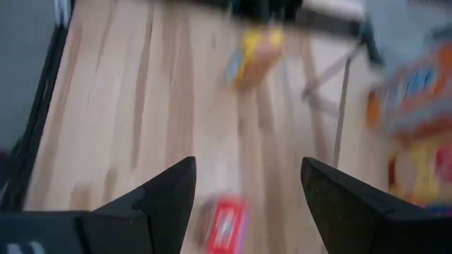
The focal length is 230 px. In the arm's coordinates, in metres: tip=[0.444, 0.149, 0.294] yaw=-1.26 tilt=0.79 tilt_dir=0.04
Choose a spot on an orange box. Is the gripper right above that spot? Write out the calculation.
Orange box: at (410, 101)
Spot straight below the gripper: (188, 206)
Error right in the image ~ 0.256 m
Error up in the image ~ 0.121 m
Image right, in the arm's axes = (cos(yaw), sin(yaw)) = (cos(-1.26), sin(-1.26)) = (0.306, -0.952)
Image up, in the arm's axes = (-sin(yaw), cos(yaw)) = (0.952, 0.306)
Move = error right * image right + error up * image up = 0.256 * (0.306, -0.952) + 0.121 * (0.952, 0.306) = (0.194, -0.207) m
New position = tip + move = (0.444, 0.149) + (0.194, -0.207) = (0.638, -0.058) m
Length of the move = sqrt(0.194**2 + (-0.207)**2) = 0.284 m
Lined up (within 0.02 m)? 0.284 >= 0.02, so no
